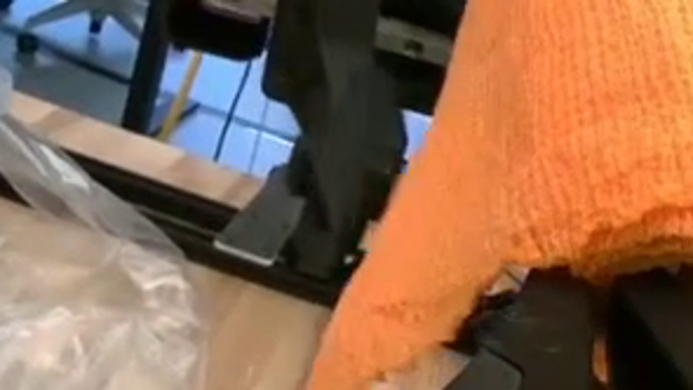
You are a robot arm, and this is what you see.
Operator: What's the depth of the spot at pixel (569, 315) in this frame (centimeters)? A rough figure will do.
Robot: 8
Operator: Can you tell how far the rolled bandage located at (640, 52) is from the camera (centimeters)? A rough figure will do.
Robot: 10
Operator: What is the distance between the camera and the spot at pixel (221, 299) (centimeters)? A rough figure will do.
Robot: 64
